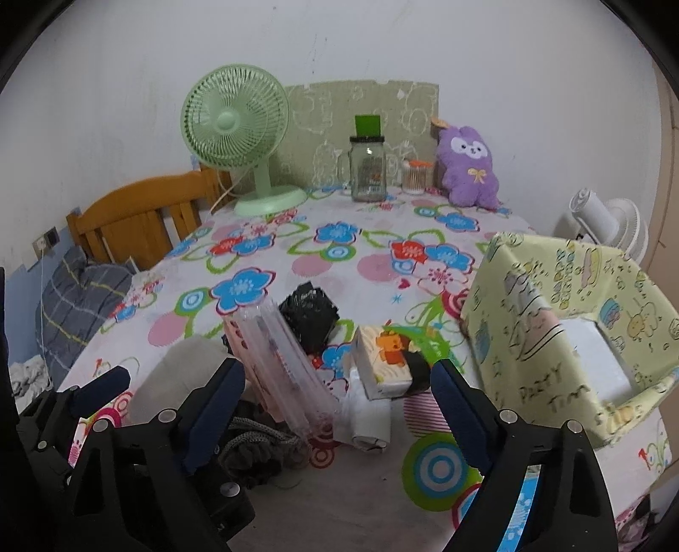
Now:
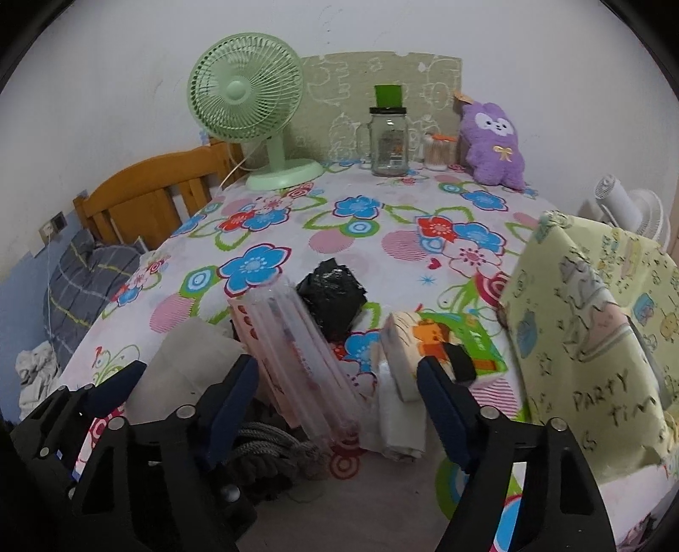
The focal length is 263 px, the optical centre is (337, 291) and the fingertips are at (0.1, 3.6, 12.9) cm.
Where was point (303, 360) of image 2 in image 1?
[286, 367]
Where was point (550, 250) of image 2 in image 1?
[497, 267]
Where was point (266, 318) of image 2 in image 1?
[254, 332]
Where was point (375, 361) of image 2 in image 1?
[347, 368]
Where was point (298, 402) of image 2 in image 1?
[282, 401]
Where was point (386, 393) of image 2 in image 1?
[356, 394]
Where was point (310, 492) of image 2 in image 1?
[292, 480]
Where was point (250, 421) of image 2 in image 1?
[242, 417]
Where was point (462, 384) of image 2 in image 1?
[423, 384]
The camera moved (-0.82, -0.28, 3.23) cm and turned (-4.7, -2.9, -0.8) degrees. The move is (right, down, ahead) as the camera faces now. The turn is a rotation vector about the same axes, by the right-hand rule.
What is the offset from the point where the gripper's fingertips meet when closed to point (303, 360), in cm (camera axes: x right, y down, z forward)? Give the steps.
Match in image 1: (286, 367)
Lens distortion: too large to triangulate
Depth ≈ 13.7 cm
Right of the camera ≈ -1.9 cm
Down from the camera ≈ 3.7 cm
Offset = (right, down, depth) − fingertips = (-1.9, 3.7, 13.7) − (0.1, 3.6, 12.9) = (-2.0, 0.1, 0.8) cm
Is that point where the fingertips would close? maybe
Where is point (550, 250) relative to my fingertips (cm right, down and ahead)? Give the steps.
Match in image 1: (497, 267)
Lens distortion: too large to triangulate
Depth ≈ 11.7 cm
Right of the camera ≈ 12.8 cm
Down from the camera ≈ -2.5 cm
Offset = (right, down, depth) − fingertips = (12.8, -2.5, 11.7) − (0.1, 3.6, 12.9) = (12.7, -6.1, -1.2) cm
Is that point where the fingertips would close? no
